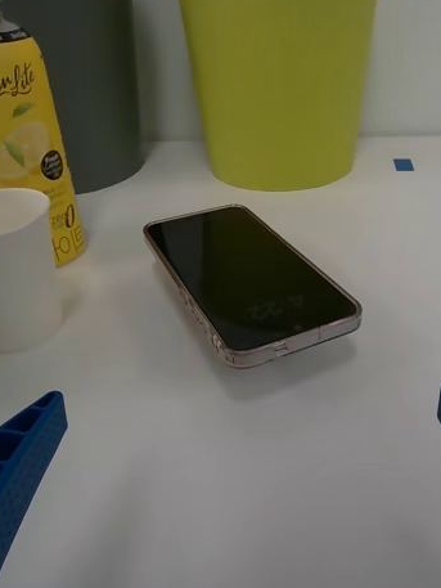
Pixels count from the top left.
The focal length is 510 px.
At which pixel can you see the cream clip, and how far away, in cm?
I don't see the cream clip anywhere in the frame.
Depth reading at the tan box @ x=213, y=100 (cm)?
I can't answer that: there isn't a tan box in the photo.
I'm checking: the spot at x=328, y=173 further than 30 centimetres from the camera? (yes/no)
yes
Distance between the spot at x=278, y=148 and the spot at x=147, y=359 please
(in cm)
about 25.6 centimetres
